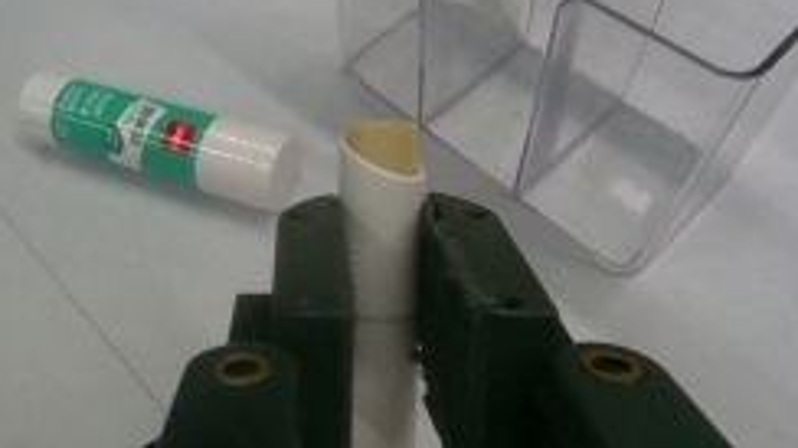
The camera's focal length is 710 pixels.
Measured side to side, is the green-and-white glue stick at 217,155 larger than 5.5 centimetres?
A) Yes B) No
B) No
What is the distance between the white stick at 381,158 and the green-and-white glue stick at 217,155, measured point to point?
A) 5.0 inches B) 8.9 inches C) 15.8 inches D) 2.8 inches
A) 5.0 inches
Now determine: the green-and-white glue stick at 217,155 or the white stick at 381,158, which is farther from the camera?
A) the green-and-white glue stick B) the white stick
A) the green-and-white glue stick
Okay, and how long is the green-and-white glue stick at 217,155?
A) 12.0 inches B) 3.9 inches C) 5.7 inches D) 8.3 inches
B) 3.9 inches
